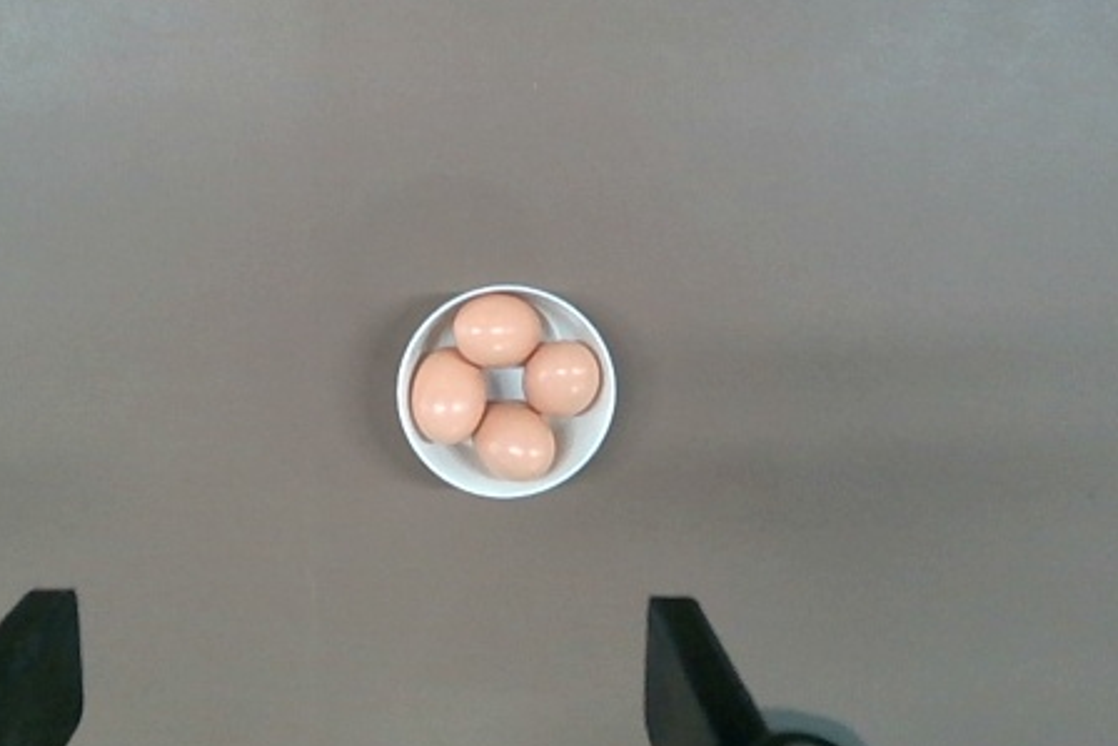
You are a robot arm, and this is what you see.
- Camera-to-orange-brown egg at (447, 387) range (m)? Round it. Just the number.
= 0.54
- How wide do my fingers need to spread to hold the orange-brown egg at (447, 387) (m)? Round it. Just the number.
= 0.04
